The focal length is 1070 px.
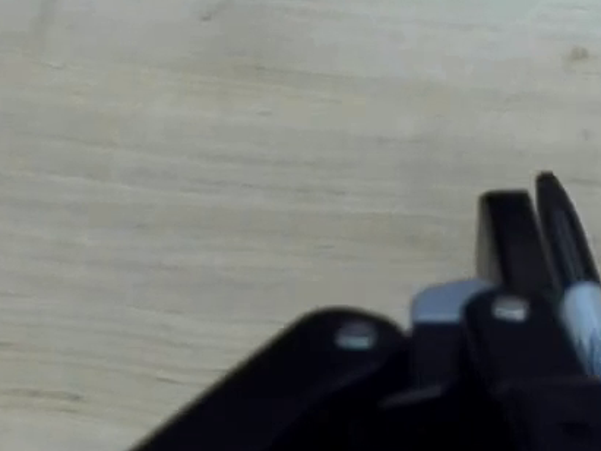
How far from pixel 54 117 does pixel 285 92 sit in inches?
3.85

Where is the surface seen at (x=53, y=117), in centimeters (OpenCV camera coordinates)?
(-9.9, -4.4, 44.8)

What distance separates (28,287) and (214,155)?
8.8 centimetres

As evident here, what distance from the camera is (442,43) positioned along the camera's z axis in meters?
0.405

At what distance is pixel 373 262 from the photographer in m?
0.393

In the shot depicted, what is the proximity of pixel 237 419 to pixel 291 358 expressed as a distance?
0.040 ft

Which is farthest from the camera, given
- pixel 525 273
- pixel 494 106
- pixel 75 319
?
pixel 75 319

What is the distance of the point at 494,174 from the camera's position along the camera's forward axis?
0.387m

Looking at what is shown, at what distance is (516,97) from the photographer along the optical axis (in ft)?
1.283

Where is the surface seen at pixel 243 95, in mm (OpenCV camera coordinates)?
(-22, -51, 425)

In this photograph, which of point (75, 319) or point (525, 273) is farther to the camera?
point (75, 319)

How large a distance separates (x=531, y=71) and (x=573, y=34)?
21mm

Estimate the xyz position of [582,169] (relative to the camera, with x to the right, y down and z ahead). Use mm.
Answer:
(102, -20, 377)

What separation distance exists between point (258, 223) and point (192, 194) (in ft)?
0.099

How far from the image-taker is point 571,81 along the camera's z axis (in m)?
0.386

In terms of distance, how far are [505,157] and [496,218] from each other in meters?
0.240

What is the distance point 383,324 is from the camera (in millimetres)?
125

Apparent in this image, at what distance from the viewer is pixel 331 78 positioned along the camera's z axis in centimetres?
41.5

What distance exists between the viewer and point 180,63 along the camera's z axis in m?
0.437

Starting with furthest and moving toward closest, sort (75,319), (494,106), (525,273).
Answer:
(75,319)
(494,106)
(525,273)

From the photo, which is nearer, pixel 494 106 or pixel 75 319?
pixel 494 106

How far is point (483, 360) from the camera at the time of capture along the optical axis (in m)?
0.115
